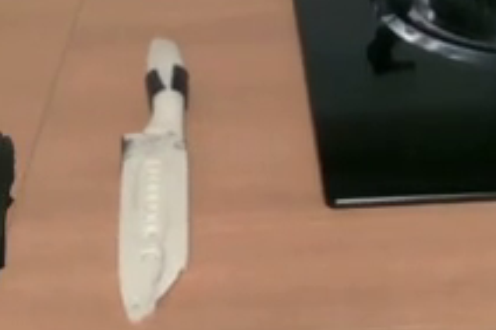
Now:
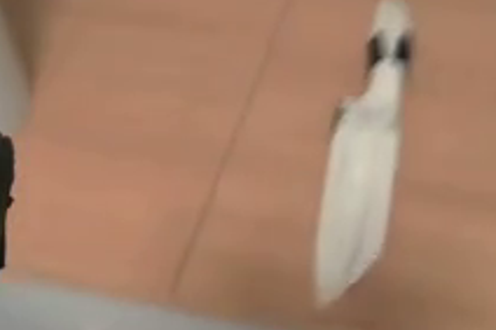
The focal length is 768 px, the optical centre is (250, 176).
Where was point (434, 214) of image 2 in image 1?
[232, 219]
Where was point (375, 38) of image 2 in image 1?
[151, 75]
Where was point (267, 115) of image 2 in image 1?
[53, 162]
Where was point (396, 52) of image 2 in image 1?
[172, 85]
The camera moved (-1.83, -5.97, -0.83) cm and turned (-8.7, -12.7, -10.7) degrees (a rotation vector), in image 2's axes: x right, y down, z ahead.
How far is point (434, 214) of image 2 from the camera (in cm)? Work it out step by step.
Same point in image 1: (232, 219)
Lens distortion: small
With the camera's turn undone = (232, 219) rotated by (8.7, 12.7, 10.7) degrees = (407, 114)
Shift in y = 114 - 214 = -100 px
Pixels from centre = 114 - 176 = -62 px
Depth = (focal length · move down - pixels from centre · move ahead) / shift = (768 · (-5.97) - (-62) · (-0.83)) / (-100) = (-4584.96 - 51.46) / (-100) = -4636.42 / (-100) = 46.4 cm
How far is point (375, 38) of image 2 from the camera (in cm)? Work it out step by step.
Same point in image 1: (151, 75)
Lens distortion: small
With the camera's turn undone = (151, 75) rotated by (8.7, 12.7, 10.7) degrees = (353, -48)
Shift in y = -48 - 38 = -86 px
Pixels from centre = -48 - 176 = -224 px
Depth = (focal length · move down - pixels from centre · move ahead) / shift = (768 · (-5.97) - (-224) · (-0.83)) / (-86) = (-4584.96 - 185.92) / (-86) = -4770.88 / (-86) = 55.5 cm
